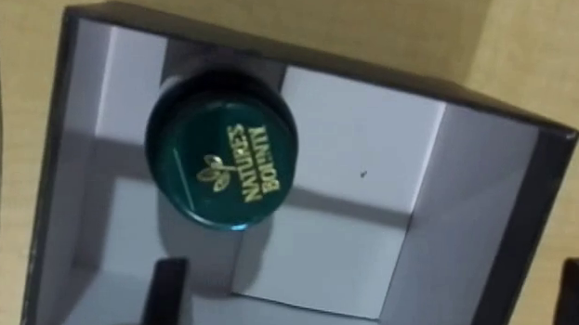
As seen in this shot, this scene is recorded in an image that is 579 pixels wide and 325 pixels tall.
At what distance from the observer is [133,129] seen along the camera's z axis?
0.295 m

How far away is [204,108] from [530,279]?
8.72 inches

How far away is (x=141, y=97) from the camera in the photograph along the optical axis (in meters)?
0.291

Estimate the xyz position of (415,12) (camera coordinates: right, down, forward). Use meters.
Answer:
(0.053, -0.064, 0.302)

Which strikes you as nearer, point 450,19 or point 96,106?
point 96,106

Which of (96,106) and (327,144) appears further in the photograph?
(327,144)

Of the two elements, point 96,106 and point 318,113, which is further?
point 318,113

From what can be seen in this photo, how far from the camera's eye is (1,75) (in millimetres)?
284

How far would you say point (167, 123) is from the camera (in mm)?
193

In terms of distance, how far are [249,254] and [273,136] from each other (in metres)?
0.132

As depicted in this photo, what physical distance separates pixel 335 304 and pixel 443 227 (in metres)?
0.071

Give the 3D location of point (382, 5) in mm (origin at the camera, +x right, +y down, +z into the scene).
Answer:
(39, -66, 299)

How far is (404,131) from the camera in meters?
0.309

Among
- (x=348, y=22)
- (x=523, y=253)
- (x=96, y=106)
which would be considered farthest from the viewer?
(x=348, y=22)

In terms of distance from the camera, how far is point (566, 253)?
340mm

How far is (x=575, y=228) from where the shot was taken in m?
0.338

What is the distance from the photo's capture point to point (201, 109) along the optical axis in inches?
7.52

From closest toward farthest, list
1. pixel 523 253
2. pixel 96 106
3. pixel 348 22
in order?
1. pixel 523 253
2. pixel 96 106
3. pixel 348 22

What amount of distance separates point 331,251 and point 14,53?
16.4cm

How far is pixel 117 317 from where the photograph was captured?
0.963ft

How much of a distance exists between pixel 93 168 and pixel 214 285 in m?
0.078

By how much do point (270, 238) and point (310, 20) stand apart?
0.323ft

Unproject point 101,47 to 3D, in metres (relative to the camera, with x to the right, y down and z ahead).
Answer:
(-0.073, -0.045, 0.267)
